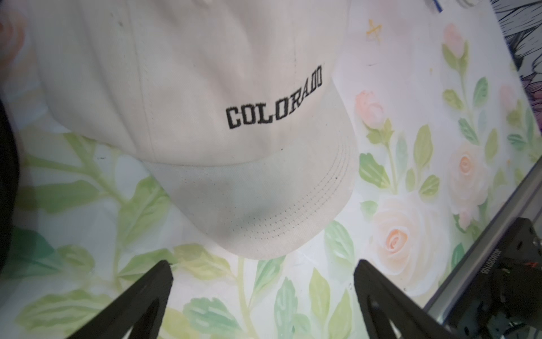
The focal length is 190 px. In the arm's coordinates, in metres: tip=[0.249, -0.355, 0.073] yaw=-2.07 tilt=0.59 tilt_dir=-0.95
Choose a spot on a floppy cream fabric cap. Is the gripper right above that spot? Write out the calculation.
Floppy cream fabric cap: pixel (198, 84)
Spot straight below the gripper: (243, 232)
Gap right in the picture ≈ -0.034 m
Gap up in the picture ≈ 0.089 m
Picture right, in the arm's axes = (cos(yaw), sin(yaw)) = (cos(-2.07), sin(-2.07)) = (-0.479, -0.878)
Picture up, in the arm's axes = (-sin(yaw), cos(yaw)) = (0.878, -0.479)
Move = gap right · picture right + gap up · picture up = -0.034 · (-0.479, -0.878) + 0.089 · (0.878, -0.479) = (0.094, -0.013) m
Target = tip + move = (0.249, -0.355) + (0.094, -0.013) = (0.343, -0.368) m
Length of the move = √(0.094² + (-0.013)²) = 0.095 m
Lined up (within 0.02 m)? 0.095 ≥ 0.02, so no
